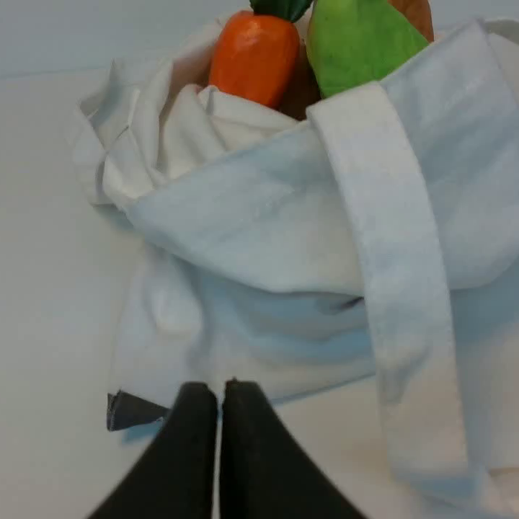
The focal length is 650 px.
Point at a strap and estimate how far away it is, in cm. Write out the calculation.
Location: (391, 251)
Edges: (353, 89), (445, 479)
Size in pixels = sqrt((445 - 353)**2 + (479 - 89)**2) = 401 px
True size ~ 13.5 cm
Distance = focal length * true size / size in pixels = 650 * 13.5 / 401 = 21.9 cm
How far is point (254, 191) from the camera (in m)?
0.23
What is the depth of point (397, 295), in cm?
20.7
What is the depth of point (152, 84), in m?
0.30
